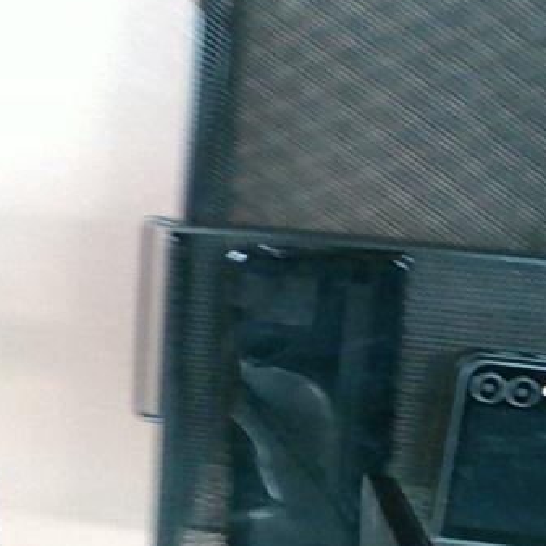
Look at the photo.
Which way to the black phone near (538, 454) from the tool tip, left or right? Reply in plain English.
Right!

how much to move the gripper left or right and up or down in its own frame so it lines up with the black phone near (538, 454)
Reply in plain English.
It's 13.8 cm right and 2.8 cm down in the gripper's frame.

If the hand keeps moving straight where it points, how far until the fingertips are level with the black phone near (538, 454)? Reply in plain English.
Estimated 8.3 cm.

